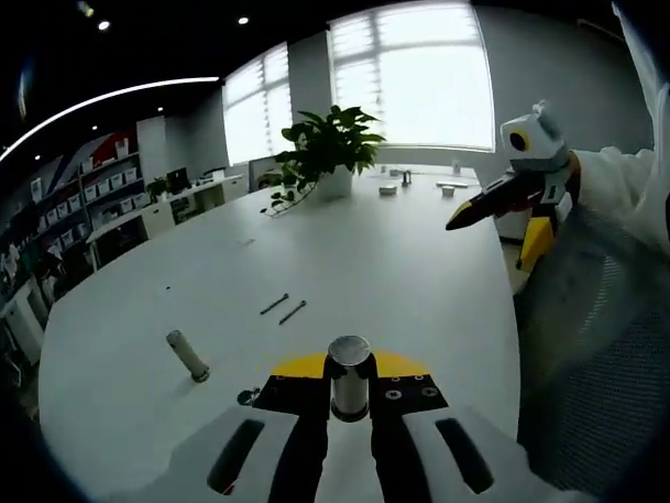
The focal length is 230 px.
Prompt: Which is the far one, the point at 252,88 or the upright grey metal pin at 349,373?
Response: the point at 252,88

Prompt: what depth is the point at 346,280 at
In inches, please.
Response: roughly 14.6 inches

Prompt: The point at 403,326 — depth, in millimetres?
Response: roughly 264 millimetres

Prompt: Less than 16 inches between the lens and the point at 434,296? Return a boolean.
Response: true

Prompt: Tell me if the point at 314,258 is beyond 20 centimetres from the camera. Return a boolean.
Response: true

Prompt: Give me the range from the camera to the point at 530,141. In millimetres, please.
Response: roughly 159 millimetres

